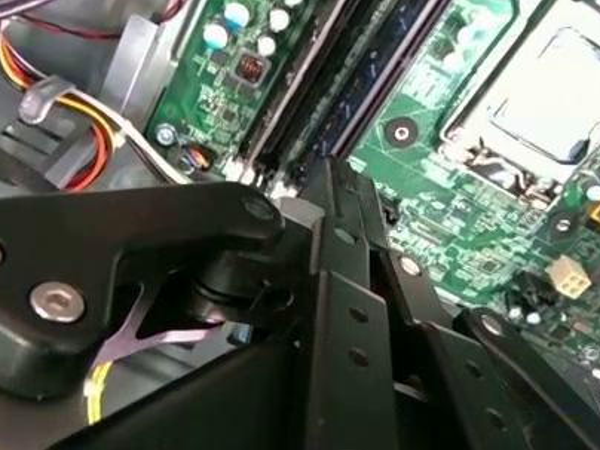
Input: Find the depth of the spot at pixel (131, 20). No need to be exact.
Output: 20 centimeters.
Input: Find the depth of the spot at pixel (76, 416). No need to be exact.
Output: 7 centimeters.
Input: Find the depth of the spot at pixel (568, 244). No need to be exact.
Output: 23 centimeters.
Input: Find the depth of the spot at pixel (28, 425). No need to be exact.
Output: 7 centimeters.
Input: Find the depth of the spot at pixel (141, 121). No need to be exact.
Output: 22 centimeters.
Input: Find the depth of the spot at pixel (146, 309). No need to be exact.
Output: 10 centimeters.
